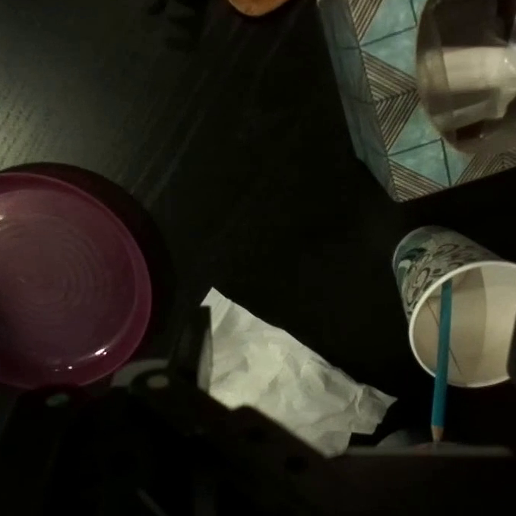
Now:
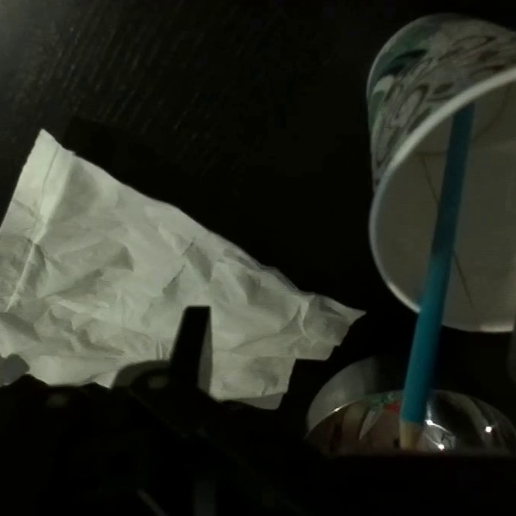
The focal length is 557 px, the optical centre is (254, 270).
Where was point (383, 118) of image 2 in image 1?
[408, 282]
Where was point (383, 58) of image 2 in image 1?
[401, 248]
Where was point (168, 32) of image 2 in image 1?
[285, 235]
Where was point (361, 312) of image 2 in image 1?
[394, 398]
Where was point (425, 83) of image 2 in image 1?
[428, 267]
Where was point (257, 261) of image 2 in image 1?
[330, 364]
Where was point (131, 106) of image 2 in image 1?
[260, 273]
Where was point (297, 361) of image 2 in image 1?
[352, 434]
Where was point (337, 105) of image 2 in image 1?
[376, 271]
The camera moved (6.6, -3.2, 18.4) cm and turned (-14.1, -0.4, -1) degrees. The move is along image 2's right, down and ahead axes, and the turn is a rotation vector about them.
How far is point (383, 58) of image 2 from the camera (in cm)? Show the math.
In image 1: (401, 248)
Lens distortion: small
With the camera's turn undone = (401, 248) rotated by (14.1, 0.4, 1) degrees = (413, 109)
Disparity in y = 109 - 58 = 51 px
Pixels from centre = 109 - 270 = -161 px
Depth = (focal length * move down - pixels from centre * move ahead) / disparity = (557 * (-3.2) - (-161) * 18.4) / 51 = (-1782.4 - (-2962.4)) / 51 = 1180 / 51 = 23.1 cm
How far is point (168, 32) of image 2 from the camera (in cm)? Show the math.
In image 1: (285, 235)
Lens distortion: small
With the camera's turn undone = (285, 235) rotated by (14.1, 0.4, 1) degrees = (292, 93)
Disparity in x = 292 - 168 = 124 px
Pixels from centre = 292 - 254 = 38 px
Depth = (focal length * move right - pixels from centre * move ahead) / disparity = (557 * 6.6 - 38 * 18.4) / 124 = (3676.2 - 699.2) / 124 = 2977 / 124 = 24.0 cm
